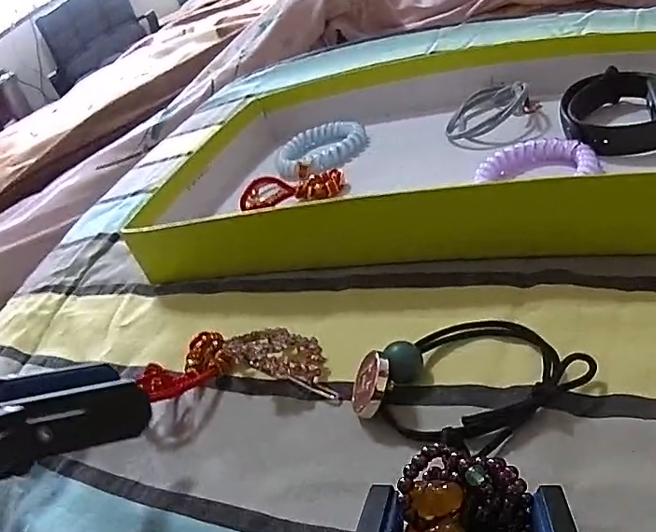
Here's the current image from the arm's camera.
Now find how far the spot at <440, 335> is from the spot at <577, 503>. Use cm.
7.5 cm.
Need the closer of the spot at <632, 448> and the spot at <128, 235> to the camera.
The spot at <632, 448>.
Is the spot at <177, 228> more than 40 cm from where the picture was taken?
No.
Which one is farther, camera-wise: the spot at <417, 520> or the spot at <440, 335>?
The spot at <440, 335>.
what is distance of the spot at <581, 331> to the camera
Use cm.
16.2 cm.
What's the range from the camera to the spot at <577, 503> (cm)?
12.0 cm.
